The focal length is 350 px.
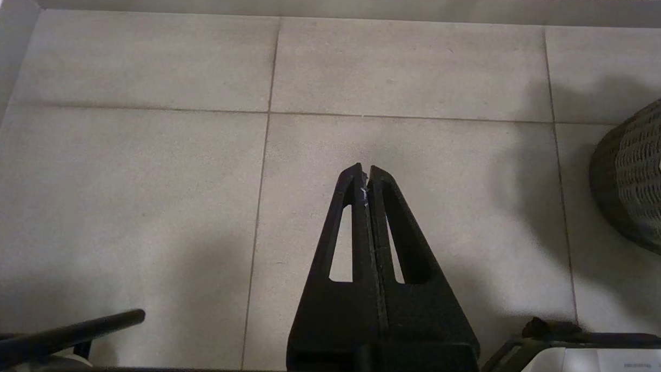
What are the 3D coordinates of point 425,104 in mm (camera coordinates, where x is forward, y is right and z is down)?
(736, 198, -169)

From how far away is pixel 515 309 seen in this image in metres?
0.631

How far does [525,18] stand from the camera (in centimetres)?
75.3

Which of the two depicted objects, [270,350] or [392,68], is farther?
[392,68]

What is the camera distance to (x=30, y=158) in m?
0.738

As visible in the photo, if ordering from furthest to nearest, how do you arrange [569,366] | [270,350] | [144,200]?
[144,200]
[270,350]
[569,366]

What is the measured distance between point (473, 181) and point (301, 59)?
17.37 inches

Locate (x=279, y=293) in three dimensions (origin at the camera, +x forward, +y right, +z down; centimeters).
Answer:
(65.4, -9.4, 19.8)

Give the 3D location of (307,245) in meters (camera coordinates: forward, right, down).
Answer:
(0.673, -0.044, 0.113)

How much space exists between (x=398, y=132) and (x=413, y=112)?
0.056m

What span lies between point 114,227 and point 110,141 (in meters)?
0.184

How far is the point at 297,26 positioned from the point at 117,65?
405 millimetres

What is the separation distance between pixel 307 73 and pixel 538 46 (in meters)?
0.499

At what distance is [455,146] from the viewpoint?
71.1 cm

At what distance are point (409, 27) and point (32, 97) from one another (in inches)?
32.82

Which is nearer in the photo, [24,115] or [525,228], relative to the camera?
[525,228]

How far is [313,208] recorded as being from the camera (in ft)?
2.267

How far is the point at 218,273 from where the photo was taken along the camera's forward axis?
66.7 centimetres

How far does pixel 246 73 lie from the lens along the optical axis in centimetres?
76.7

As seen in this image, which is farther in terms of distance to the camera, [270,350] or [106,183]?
[106,183]

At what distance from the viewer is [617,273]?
2.097ft

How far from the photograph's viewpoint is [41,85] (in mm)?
776

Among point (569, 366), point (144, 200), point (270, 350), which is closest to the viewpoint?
point (569, 366)
